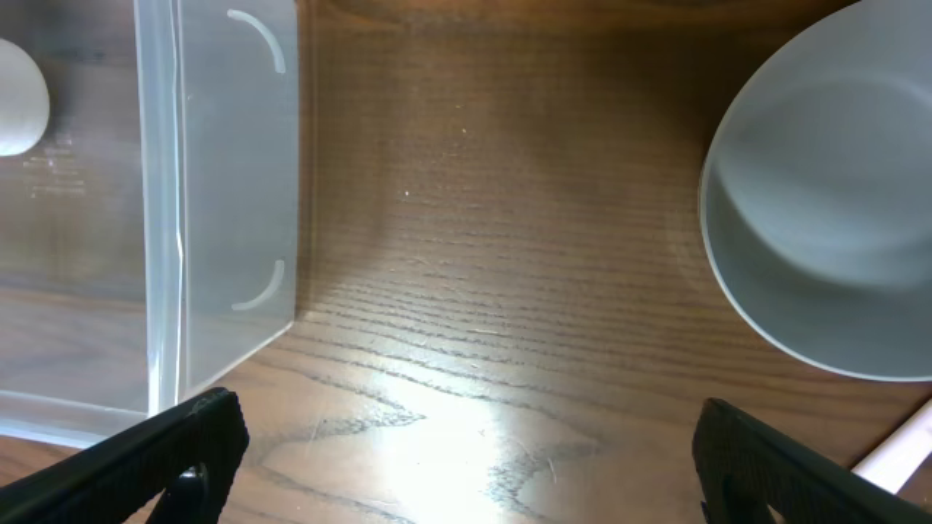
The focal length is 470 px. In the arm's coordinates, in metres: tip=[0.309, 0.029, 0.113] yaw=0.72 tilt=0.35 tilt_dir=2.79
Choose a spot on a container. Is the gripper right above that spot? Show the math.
Container: pixel (150, 189)
Spot straight below the gripper: (509, 301)
Error right in the image ~ -0.174 m
Error up in the image ~ 0.050 m
Image right, in the arm's axes = (cos(yaw), sin(yaw)) = (cos(0.72), sin(0.72)) = (0.752, 0.659)
Image up, in the arm's axes = (-sin(yaw), cos(yaw)) = (-0.659, 0.752)
Move = error right * image right + error up * image up = -0.174 * (0.752, 0.659) + 0.050 * (-0.659, 0.752) = (-0.164, -0.077) m
Target = tip + move = (0.309, 0.029) + (-0.164, -0.077) = (0.145, -0.048) m
Distance to move = sqrt((-0.164)**2 + (-0.077)**2) = 0.181 m
Lined up (within 0.02 m)? 0.181 >= 0.02, so no
